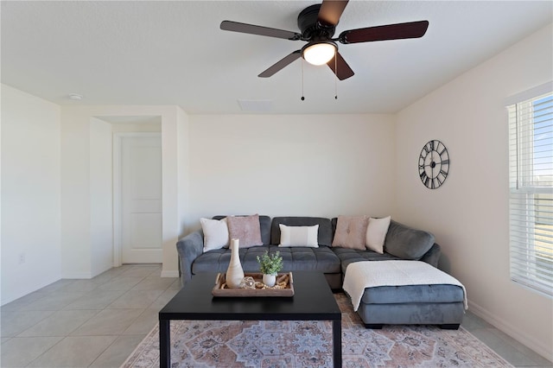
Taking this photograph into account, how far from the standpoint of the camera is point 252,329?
2.18 m

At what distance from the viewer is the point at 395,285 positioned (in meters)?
2.14

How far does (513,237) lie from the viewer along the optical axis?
6.84 feet

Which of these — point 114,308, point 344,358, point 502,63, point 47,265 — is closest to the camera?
point 344,358

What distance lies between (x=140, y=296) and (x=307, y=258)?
1961mm

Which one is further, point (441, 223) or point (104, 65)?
point (441, 223)

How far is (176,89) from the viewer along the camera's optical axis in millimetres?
2895

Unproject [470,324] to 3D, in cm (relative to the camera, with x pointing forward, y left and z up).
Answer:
(225, -174, -126)

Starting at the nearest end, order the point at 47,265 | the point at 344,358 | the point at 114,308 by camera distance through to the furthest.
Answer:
1. the point at 344,358
2. the point at 114,308
3. the point at 47,265

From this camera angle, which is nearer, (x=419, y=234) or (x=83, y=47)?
(x=83, y=47)

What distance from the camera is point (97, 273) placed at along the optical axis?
361cm

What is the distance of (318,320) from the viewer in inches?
60.2

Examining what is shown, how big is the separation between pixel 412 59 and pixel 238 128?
248cm

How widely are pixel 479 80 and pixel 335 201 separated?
223 centimetres

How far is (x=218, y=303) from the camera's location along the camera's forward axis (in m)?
1.69

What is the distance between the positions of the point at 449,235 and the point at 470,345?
1.15 m

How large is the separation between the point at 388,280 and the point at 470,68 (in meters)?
2.17

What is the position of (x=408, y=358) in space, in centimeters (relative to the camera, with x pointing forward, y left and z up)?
(181, -95, -126)

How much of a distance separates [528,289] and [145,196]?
4.65m

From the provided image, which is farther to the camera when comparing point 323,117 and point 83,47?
point 323,117

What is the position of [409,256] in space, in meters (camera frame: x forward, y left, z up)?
(2.69, -1.42, -0.77)

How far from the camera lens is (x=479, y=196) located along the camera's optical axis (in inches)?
93.8

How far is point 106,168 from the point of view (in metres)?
3.86
